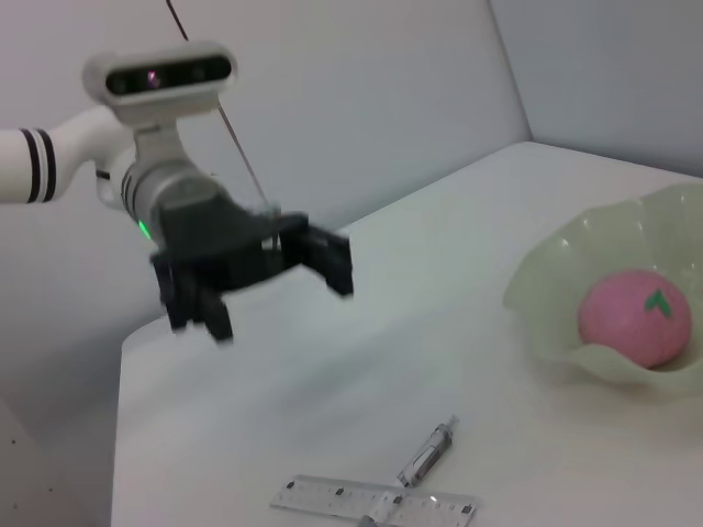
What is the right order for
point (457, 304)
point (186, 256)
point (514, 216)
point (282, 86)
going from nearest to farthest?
point (186, 256) → point (457, 304) → point (514, 216) → point (282, 86)

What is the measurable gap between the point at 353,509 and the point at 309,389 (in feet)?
0.55

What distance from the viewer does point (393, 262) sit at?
0.73 m

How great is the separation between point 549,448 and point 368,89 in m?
0.58

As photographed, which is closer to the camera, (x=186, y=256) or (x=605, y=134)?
(x=186, y=256)

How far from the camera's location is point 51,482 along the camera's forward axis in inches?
60.88

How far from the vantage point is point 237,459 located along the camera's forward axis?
0.52 meters

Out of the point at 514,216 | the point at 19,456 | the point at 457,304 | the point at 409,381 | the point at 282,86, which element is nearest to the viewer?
the point at 409,381

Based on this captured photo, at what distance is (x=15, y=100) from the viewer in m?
0.76

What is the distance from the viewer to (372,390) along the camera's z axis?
52.9 cm

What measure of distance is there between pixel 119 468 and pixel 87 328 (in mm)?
317

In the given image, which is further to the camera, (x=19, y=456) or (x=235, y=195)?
(x=19, y=456)

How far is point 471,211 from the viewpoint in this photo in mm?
775

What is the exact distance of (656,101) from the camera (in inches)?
26.42

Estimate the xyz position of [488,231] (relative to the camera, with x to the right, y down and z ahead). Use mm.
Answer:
(138, -36, 709)

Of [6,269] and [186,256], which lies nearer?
[186,256]

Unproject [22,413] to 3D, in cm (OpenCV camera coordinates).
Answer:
(-42.6, 18.8, 85.1)

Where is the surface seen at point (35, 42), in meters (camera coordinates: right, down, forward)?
(-0.359, -0.248, 0.746)

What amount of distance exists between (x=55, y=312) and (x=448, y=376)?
0.54 m

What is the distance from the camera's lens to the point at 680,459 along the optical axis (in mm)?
362

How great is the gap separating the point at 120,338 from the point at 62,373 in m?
0.08

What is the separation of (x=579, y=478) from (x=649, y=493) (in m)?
0.04

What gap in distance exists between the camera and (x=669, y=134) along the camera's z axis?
0.68 meters
